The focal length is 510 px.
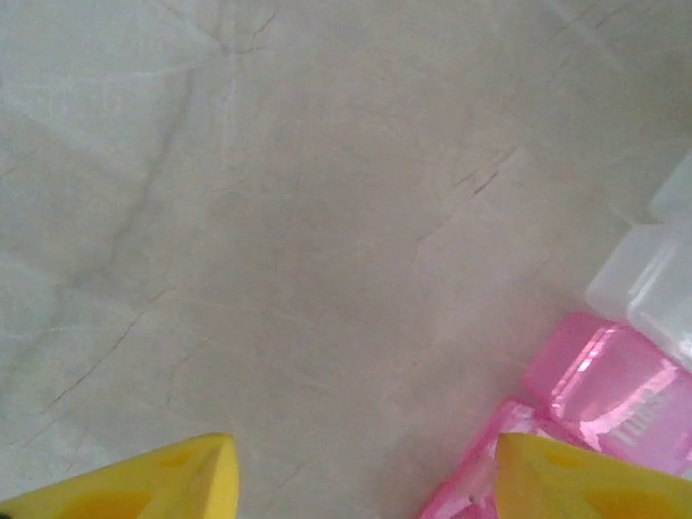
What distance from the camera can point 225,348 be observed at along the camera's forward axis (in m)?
0.128

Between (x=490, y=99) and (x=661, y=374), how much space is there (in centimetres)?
8.0

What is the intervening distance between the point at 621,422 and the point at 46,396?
0.140 metres

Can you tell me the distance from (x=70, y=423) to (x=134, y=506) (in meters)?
0.068

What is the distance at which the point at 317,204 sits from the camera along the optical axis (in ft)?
0.418

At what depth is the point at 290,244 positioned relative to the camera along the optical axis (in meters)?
0.128

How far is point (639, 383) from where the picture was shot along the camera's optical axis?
4.72 inches

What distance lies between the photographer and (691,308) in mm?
118

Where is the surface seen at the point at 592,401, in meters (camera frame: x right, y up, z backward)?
(0.061, -0.035, -0.122)

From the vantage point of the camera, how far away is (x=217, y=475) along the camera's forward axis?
8.4cm

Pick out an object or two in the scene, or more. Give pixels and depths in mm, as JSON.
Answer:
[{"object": "pink cells", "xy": [623, 396], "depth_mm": 120}]

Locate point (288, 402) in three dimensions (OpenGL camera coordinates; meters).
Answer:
(-0.015, -0.037, -0.131)

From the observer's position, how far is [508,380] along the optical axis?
0.137m

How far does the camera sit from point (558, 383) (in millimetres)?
127

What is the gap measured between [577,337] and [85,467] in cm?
13.0
